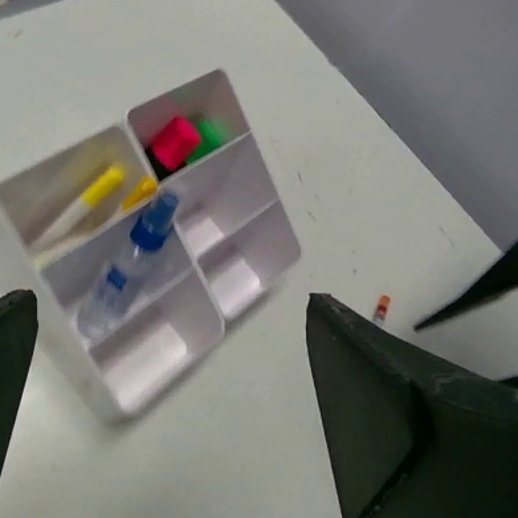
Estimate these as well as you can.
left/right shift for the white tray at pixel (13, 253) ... Left 9.5 cm.
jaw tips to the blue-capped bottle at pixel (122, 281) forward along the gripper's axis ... 12.1 cm.
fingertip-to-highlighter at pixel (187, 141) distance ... 25.9 cm.
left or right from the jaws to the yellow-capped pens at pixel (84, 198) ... Left.
